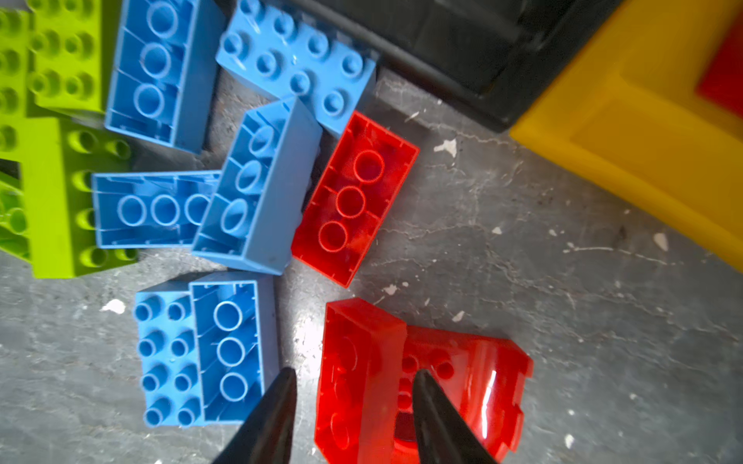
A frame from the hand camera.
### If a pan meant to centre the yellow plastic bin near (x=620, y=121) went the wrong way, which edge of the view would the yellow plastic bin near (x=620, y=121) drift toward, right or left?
Right.

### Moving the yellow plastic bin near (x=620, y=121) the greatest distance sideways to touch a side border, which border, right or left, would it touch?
Left.

